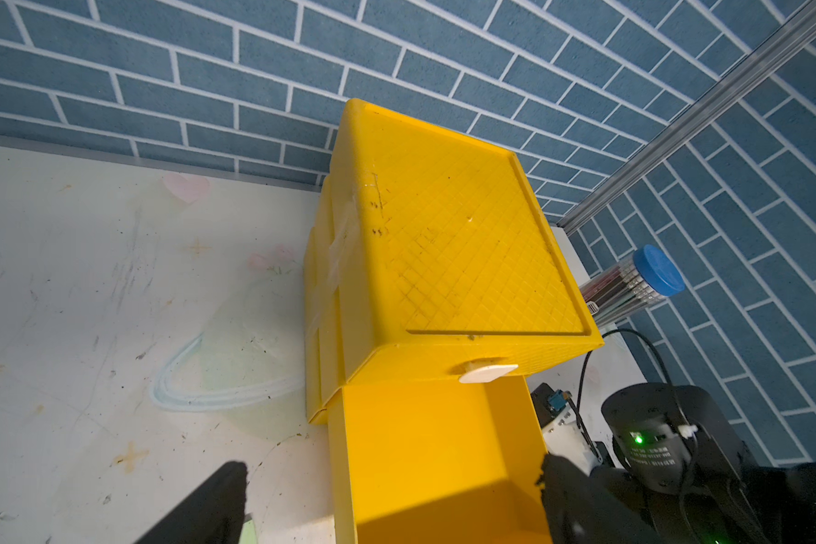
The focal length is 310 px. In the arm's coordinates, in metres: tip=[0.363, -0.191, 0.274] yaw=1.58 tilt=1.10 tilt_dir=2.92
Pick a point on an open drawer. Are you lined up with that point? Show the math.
Open drawer: pixel (421, 451)
Spot straight below the gripper: (280, 494)
Offset right in the picture ≈ 0.116 m
Offset up in the picture ≈ 0.031 m
Picture right, in the arm's axes = (cos(yaw), sin(yaw)) = (cos(1.58), sin(1.58)) = (-0.009, 1.000)
Picture up, in the arm's axes = (-sin(yaw), cos(yaw)) = (-1.000, -0.009)
Move = offset right * picture right + offset up * picture up = 0.116 * (-0.009, 1.000) + 0.031 * (-1.000, -0.009) = (-0.032, 0.116) m
Goal = tip + move = (0.363, -0.191) + (-0.032, 0.116) = (0.331, -0.075) m
Length of the move = sqrt((-0.032)^2 + 0.116^2) = 0.120 m
Lined up (within 0.02 m)? 0.120 >= 0.02, so no
